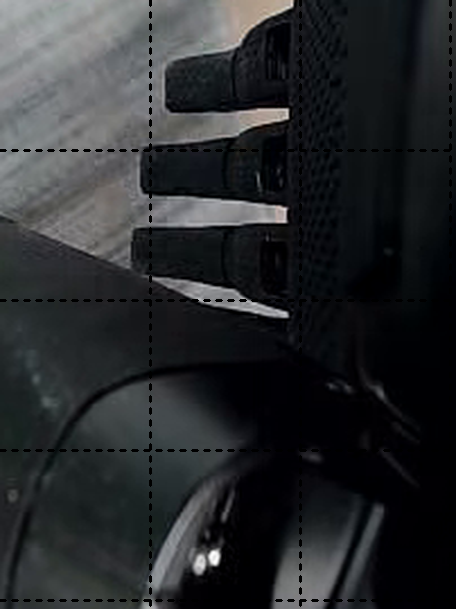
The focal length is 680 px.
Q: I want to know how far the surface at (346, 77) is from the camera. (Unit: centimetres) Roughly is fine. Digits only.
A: 7
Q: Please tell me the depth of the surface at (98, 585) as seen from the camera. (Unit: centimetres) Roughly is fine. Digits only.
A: 6
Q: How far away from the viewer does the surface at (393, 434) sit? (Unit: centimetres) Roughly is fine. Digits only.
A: 6
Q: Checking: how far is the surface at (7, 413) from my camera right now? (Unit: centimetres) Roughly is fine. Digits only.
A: 6
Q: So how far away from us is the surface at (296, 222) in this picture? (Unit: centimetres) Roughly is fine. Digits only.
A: 9
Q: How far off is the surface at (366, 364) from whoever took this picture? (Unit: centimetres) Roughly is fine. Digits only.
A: 7
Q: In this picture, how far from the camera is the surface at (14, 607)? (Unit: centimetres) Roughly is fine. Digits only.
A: 6
